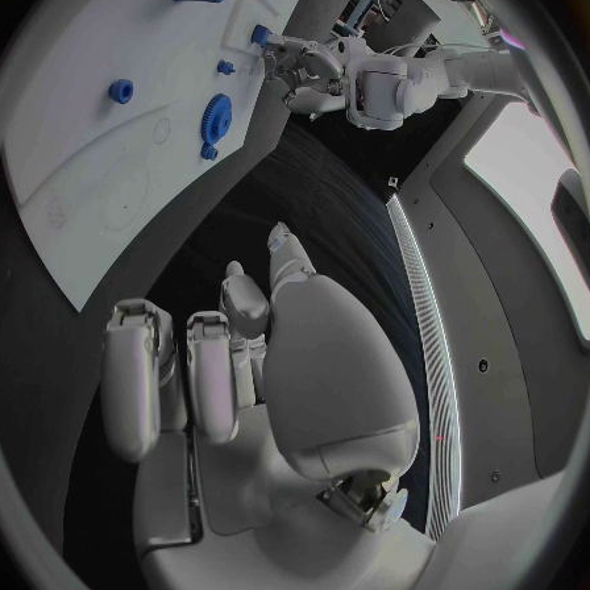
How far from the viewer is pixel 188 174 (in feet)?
0.67

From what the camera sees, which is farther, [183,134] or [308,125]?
[308,125]

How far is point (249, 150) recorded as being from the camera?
1.350 ft

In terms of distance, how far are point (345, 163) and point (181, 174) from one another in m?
2.70

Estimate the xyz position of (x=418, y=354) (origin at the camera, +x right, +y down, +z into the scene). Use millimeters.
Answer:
(1009, 383, 1226)

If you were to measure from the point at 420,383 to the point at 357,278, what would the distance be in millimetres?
831

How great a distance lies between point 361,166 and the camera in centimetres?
244.0

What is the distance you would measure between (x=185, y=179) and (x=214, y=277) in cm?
35.3

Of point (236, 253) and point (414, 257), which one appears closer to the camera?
point (236, 253)

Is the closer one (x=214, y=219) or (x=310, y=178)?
(x=214, y=219)

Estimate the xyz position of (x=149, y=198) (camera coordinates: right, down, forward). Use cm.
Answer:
(-16.2, -8.9, 14.7)

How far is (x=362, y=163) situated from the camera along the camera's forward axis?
241.8 centimetres

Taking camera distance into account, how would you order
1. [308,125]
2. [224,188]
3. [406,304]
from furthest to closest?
[308,125], [406,304], [224,188]

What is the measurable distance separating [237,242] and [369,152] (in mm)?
2739

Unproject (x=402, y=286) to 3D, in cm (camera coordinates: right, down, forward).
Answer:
(103.7, -6.9, 154.5)

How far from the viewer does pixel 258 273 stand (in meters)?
0.64

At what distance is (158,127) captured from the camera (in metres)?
0.11

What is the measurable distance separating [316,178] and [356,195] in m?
0.70

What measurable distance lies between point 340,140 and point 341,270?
2186 millimetres

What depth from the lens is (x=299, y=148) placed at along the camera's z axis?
4.972 feet

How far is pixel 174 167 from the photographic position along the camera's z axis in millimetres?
165

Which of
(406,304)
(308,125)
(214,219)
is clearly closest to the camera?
(214,219)

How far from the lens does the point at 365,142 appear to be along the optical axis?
89.03 inches
